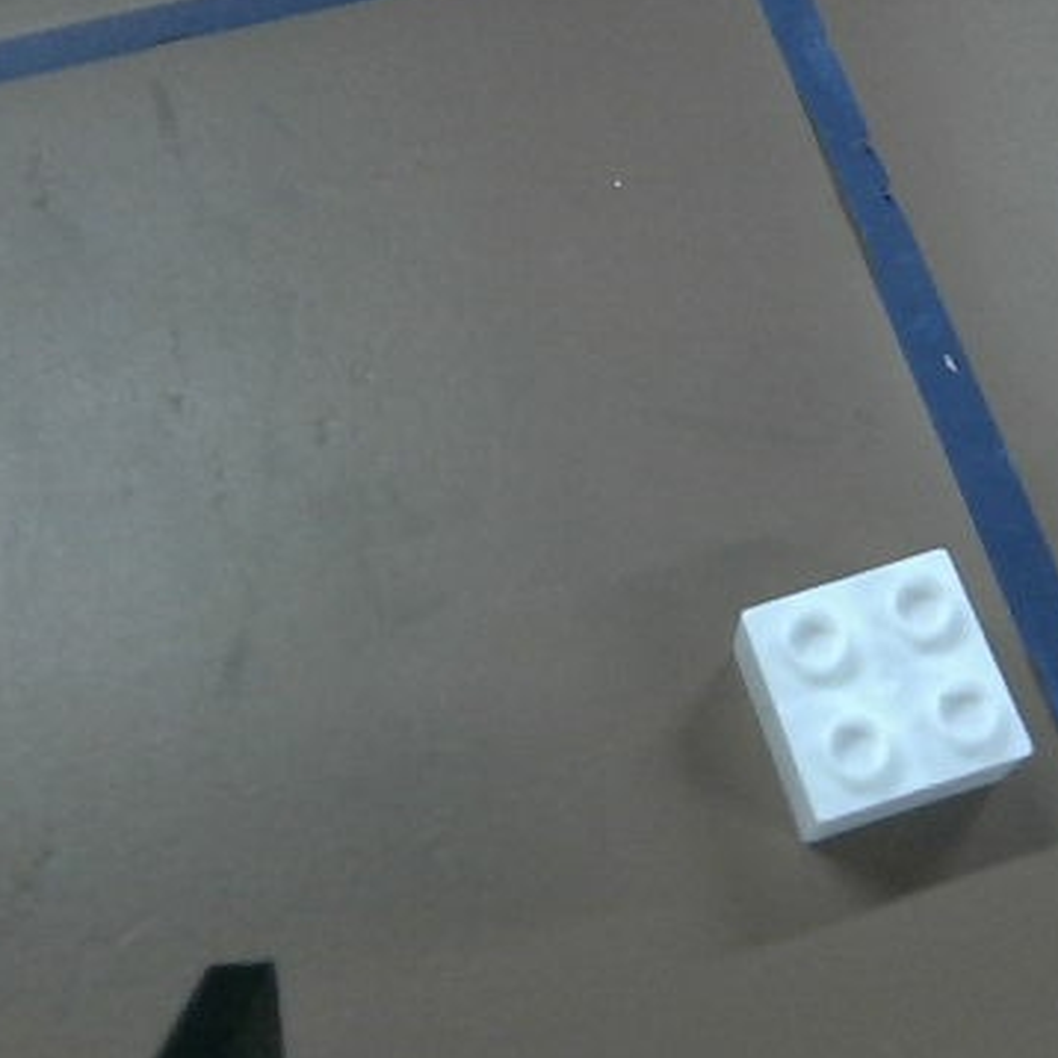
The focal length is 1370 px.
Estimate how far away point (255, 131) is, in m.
0.26
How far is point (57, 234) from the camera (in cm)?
24.8
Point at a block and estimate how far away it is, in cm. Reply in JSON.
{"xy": [873, 681], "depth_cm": 19.2}
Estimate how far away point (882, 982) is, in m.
0.20
